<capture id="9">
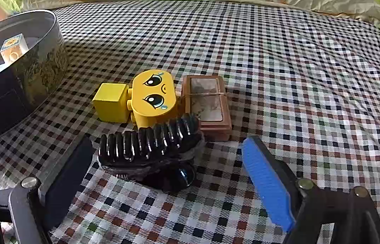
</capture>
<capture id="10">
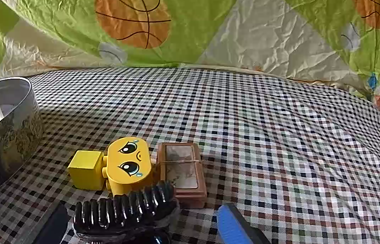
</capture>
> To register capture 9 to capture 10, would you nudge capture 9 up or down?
Down
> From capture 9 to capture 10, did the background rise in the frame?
No
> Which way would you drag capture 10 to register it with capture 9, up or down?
Up
